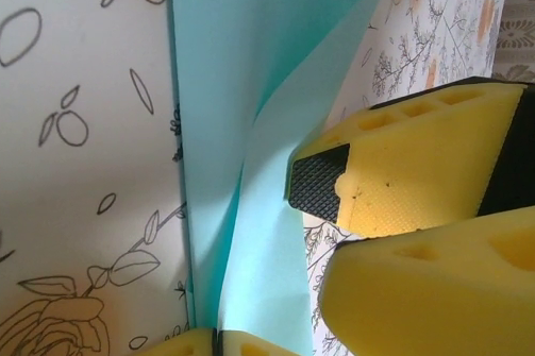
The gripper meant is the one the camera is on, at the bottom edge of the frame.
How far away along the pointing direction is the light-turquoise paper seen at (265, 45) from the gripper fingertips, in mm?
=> About 28 mm
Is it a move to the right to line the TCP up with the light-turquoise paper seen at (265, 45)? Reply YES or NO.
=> YES
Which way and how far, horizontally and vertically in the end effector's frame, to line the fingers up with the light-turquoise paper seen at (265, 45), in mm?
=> 11 mm to the right; 63 mm up
